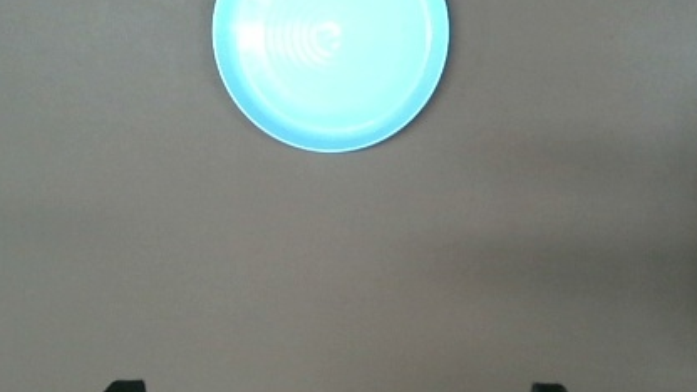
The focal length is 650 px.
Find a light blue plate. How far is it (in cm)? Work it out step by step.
Pixel: (330, 12)
Edges: (213, 31), (448, 31)
Size in pixels = 448 - 213 = 235 px
Physical size ≈ 18.5 cm
Distance = focal length · physical size / size in pixels = 650 · 18.5 / 235 = 51.2 cm
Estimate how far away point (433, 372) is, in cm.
55.8
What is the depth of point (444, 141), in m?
0.531
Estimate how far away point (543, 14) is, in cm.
51.4
